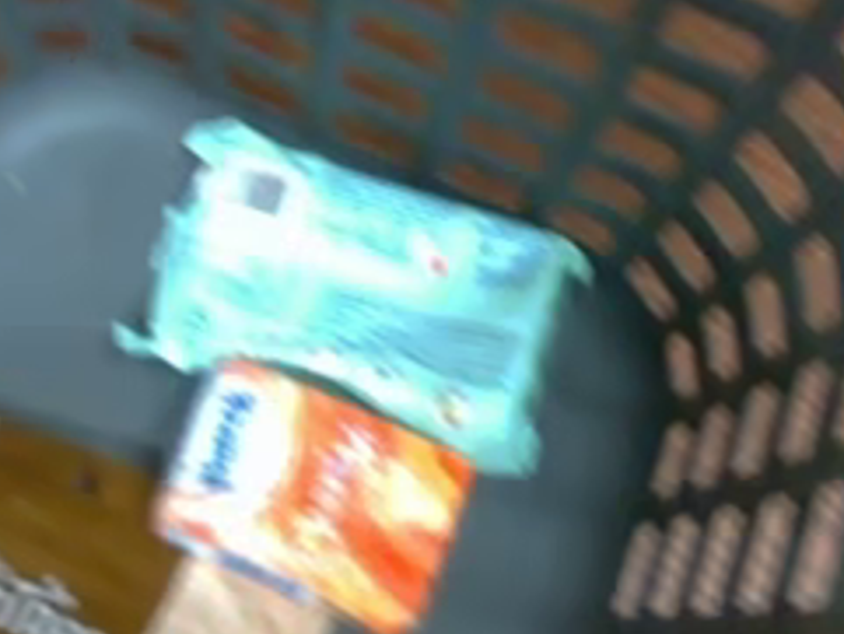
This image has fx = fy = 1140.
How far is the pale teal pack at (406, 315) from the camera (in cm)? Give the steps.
Actual span ≈ 11.6 cm
Edges: (167, 231), (543, 364)
Apparent span = sqrt((543 - 167)^2 + (364 - 231)^2) = 399 px
Distance = focal length * actual span / apparent span = 1140 * 11.6 / 399 = 33.1 cm
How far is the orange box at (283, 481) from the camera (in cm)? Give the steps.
Actual span ≈ 7.7 cm
Edges: (186, 437), (444, 555)
Apparent span = sqrt((444 - 186)^2 + (555 - 437)^2) = 284 px
Distance = focal length * actual span / apparent span = 1140 * 7.7 / 284 = 30.9 cm
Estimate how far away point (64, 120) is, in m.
0.35
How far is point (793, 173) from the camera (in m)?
0.25
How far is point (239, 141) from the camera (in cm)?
33.4
